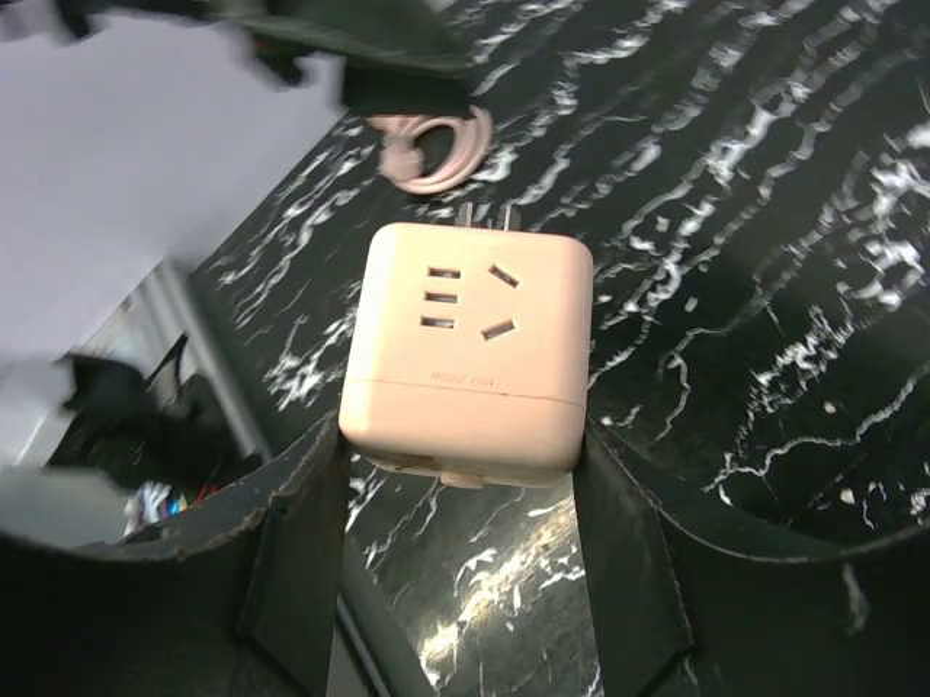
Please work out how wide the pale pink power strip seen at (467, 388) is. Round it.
5 centimetres
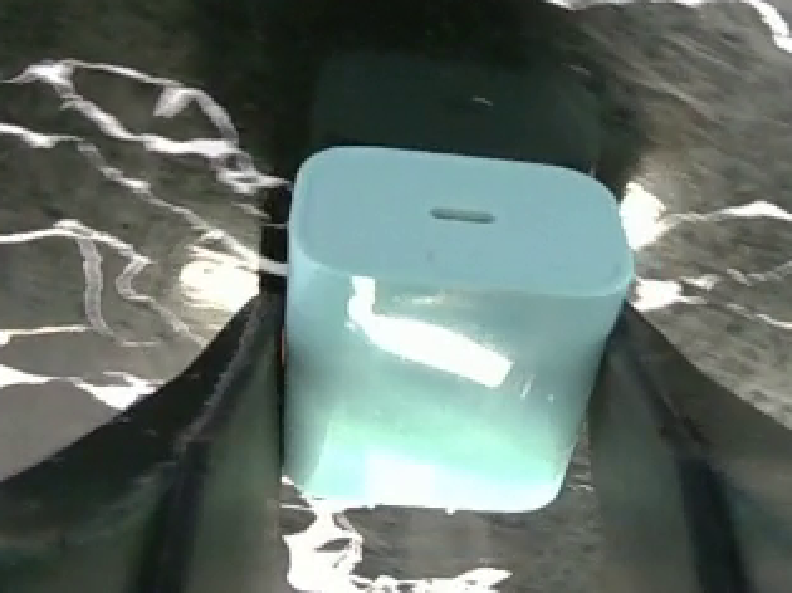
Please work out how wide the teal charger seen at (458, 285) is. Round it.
4 centimetres
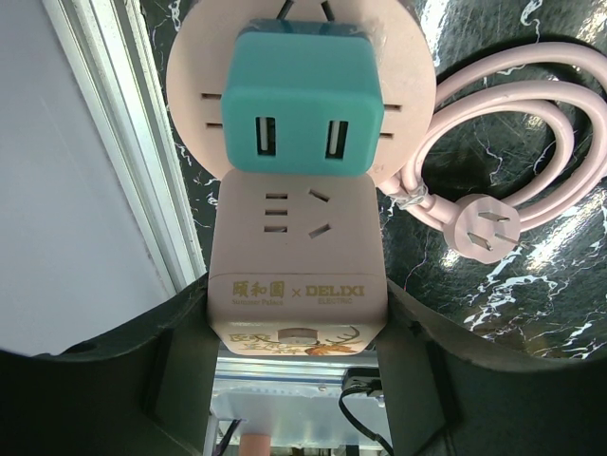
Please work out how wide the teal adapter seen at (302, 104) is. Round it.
4 centimetres
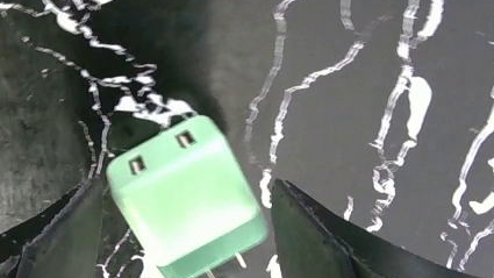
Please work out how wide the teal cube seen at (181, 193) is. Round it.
4 centimetres
